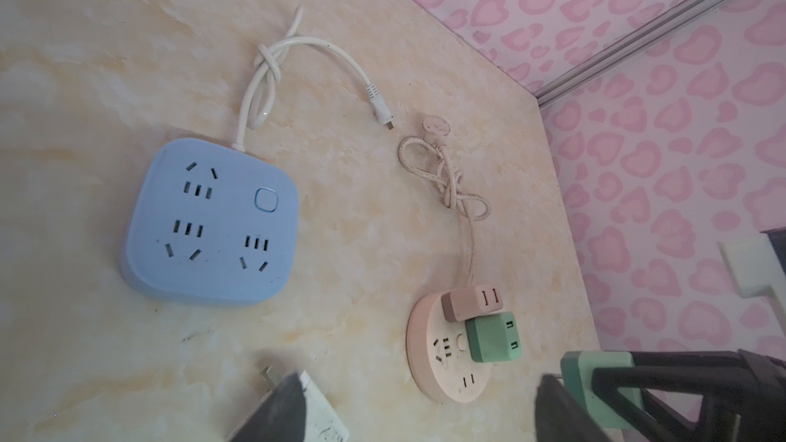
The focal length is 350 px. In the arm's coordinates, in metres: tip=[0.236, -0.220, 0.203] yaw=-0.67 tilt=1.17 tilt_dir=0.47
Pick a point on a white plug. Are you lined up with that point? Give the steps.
White plug: pixel (320, 430)
Going straight down, the gripper lands at: (197, 403)
Error right in the image: about 0.070 m
Error up in the image: about -0.014 m
Image right, in the arm's axes = (cos(yaw), sin(yaw)) = (cos(-0.67), sin(-0.67)) = (0.784, -0.621)
Image up, in the arm's axes = (-sin(yaw), cos(yaw)) = (0.621, 0.784)
Move = error right * image right + error up * image up = 0.070 * (0.784, -0.621) + (-0.014) * (0.621, 0.784) = (0.046, -0.054) m
New position = tip + move = (0.236, -0.220) + (0.046, -0.054) = (0.282, -0.274) m
Length of the move = sqrt(0.046^2 + (-0.054)^2) = 0.071 m
Lined up (within 0.02 m)? 0.071 >= 0.02, so no
